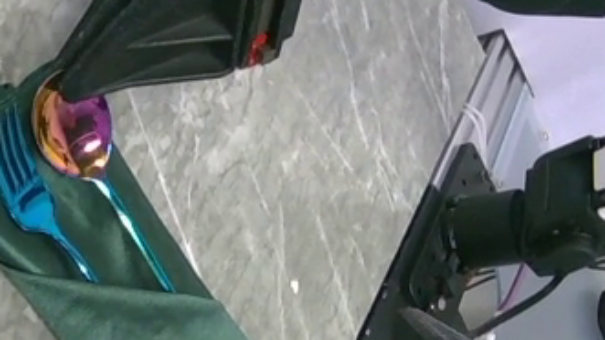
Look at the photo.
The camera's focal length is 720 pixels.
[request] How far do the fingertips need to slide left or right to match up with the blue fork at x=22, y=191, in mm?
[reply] left by 78
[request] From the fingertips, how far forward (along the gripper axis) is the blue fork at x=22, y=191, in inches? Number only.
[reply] 5.3
